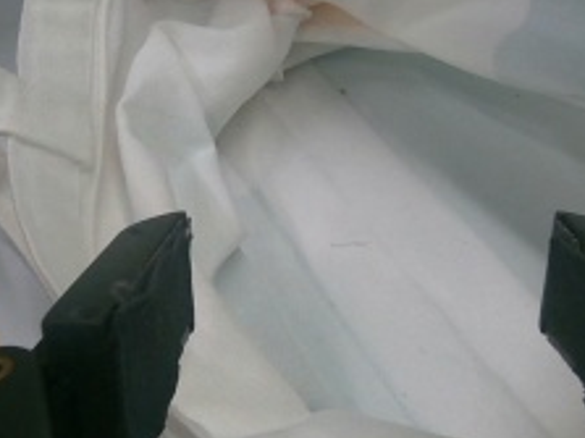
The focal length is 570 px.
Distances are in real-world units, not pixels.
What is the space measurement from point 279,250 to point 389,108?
0.315 ft

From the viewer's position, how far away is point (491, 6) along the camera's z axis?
0.219 meters

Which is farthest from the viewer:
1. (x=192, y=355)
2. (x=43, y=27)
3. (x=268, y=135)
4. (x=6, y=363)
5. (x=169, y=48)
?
(x=268, y=135)

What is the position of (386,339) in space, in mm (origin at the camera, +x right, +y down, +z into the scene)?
(36, 46, 214)

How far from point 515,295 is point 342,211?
0.080 metres

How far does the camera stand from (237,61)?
26.1 centimetres

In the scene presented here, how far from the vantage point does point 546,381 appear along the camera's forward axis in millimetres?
196

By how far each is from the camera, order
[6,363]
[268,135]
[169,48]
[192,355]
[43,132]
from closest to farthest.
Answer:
[6,363] → [192,355] → [43,132] → [169,48] → [268,135]

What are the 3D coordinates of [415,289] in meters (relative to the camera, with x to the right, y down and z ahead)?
(0.049, 0.028, 0.224)

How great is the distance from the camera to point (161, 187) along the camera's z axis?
7.91 inches

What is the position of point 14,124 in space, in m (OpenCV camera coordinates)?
(-0.086, -0.029, 0.180)

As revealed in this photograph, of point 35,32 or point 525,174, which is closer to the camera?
point 35,32

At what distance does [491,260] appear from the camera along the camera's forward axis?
22.7 cm

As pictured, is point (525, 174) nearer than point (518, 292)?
No

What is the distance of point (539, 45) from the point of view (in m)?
0.209

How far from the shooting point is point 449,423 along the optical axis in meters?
0.193

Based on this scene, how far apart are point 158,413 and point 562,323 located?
6.6 cm

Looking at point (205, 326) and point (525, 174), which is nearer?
point (205, 326)

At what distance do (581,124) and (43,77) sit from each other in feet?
0.735

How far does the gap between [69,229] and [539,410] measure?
0.166 m

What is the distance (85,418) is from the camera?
0.071 m

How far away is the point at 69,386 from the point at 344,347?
15.5 cm

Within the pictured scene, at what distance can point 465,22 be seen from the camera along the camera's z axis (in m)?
0.228
